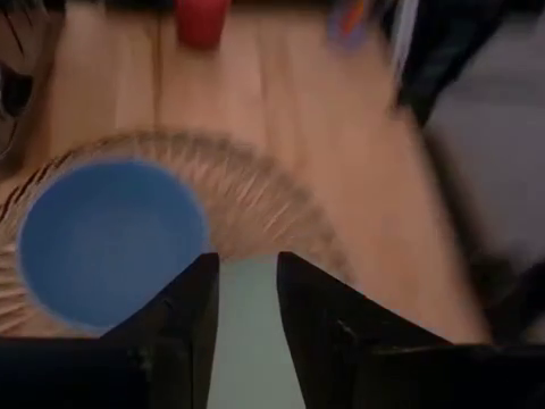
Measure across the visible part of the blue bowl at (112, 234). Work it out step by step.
True span ≈ 15.0 cm
Edge pixels: (36, 298), (174, 178)
Span in the image = √((174 - 36)² + (298 - 178)²) = 183 px
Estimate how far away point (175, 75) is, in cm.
48.5
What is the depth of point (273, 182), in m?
0.426
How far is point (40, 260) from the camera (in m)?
0.304
